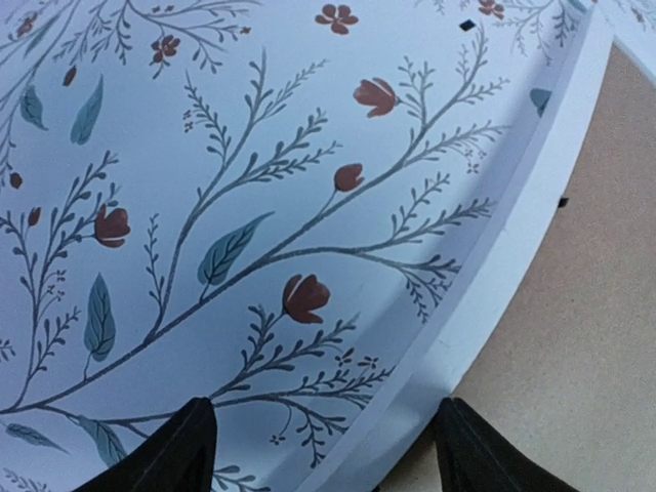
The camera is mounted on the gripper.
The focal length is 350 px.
> Estimate the real-world distance between point column 408, row 239 and point column 592, row 347. (in millimeters)
roughly 93 millimetres
> How far off is point column 383, row 248 from whoever took this picture? (in millimeters)
Estimated at 111 millimetres.
> How far from the camera would you say point column 408, row 239 is? (in millimeters)
Depth: 112 millimetres.
> In this photo, does point column 344, row 12 lie less than 200 millimetres from the point the shot was taken from? Return a boolean.
True
> Depth to point column 393, row 190, please. (in millimeters)
Depth: 113 millimetres.
> How far is point column 536, row 354 from where the picture was taken? (in millimeters)
I'd estimate 108 millimetres.
